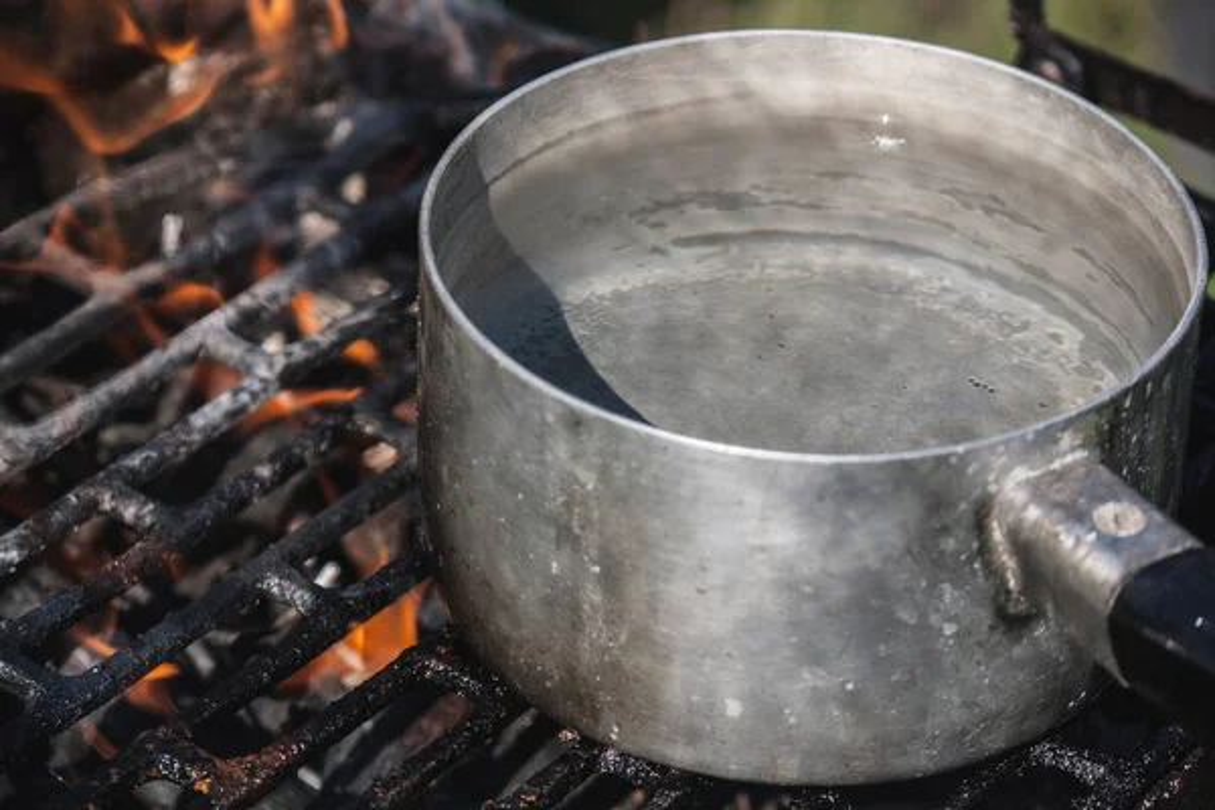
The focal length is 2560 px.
How far is it from the pot rim at (x=788, y=454) over to the aluminum saucepan at (x=815, y=403)?
[A] 5.2 cm
[B] 10.8 cm
-> [B] 10.8 cm
The aluminum saucepan vs the pot rim: is the first one farther from the camera?
[A] No
[B] Yes
-> [B] Yes
depth of the spot at pixel (x=158, y=122)
[A] 75.5 cm
[B] 201.8 cm
[C] 123.4 cm
-> [A] 75.5 cm
How far away does the spot at pixel (x=1151, y=175) sit from the point where this was shot?
[A] 30.8 cm
[B] 54.2 cm
[C] 95.5 cm
[D] 168.2 cm
-> [B] 54.2 cm
quick q: the spot at pixel (x=821, y=331) under 90 cm from the cam?
[A] No
[B] Yes
-> [B] Yes
